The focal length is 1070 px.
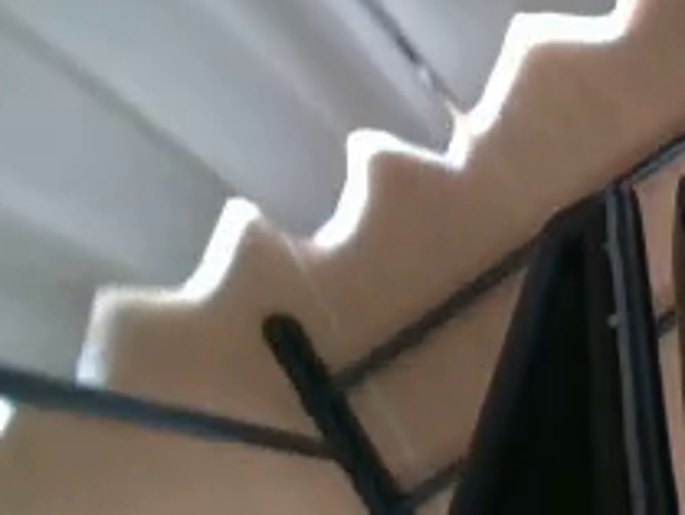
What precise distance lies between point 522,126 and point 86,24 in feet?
1.944

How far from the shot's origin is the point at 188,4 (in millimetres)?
949

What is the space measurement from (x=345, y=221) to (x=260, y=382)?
223 mm

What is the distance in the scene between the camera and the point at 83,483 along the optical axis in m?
1.410

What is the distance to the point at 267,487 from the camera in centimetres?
131.5

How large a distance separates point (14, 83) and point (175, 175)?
10.05 inches

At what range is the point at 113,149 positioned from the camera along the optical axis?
1.057m

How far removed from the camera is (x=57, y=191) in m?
1.071

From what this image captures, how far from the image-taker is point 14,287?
1.194m

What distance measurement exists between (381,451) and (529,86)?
47.9cm

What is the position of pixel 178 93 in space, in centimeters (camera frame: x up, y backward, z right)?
(14.6, -100.5, -14.1)

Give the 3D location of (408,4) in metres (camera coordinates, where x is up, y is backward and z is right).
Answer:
(0.243, -1.038, 0.064)

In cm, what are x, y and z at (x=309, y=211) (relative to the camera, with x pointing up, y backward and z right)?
(5.4, -128.7, -3.4)

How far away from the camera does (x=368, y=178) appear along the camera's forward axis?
1.368 m

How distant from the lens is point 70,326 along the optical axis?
1331mm

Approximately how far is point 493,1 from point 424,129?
0.533 ft

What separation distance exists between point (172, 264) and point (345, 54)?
38.7 centimetres

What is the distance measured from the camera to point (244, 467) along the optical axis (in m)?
1.332
